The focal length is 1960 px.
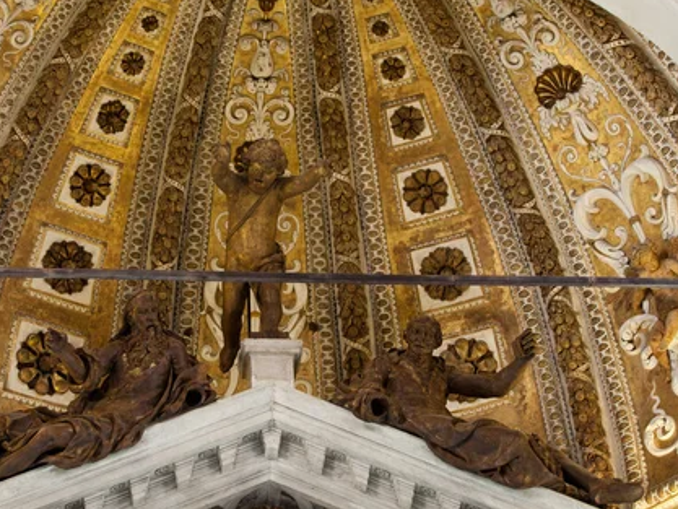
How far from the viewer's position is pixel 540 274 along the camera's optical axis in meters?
12.9

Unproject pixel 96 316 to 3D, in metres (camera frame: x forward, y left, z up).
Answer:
(13.02, 1.61, -0.41)

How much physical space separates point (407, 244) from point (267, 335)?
232cm

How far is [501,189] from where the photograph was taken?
43.2 feet

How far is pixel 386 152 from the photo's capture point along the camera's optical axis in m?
13.6

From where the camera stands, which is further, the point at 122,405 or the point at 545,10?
the point at 545,10

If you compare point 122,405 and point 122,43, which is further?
point 122,43

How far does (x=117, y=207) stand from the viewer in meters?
13.3

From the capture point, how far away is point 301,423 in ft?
35.2

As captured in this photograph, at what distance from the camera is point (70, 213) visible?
13162 mm

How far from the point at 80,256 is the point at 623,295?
3599 mm

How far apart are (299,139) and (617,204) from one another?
7.70ft

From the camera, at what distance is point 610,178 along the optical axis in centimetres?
1269

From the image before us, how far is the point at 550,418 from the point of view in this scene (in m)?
12.7

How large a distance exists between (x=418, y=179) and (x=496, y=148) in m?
0.63

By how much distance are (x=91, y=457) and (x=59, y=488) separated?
0.78 feet

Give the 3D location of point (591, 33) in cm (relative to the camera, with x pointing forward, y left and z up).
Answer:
(1260, -162, 142)

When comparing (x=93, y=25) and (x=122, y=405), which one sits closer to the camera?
(x=122, y=405)

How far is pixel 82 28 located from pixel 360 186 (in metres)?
2.18

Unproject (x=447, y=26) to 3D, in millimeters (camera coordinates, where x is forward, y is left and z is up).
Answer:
(13323, -740, 1547)

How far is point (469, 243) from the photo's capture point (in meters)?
13.3
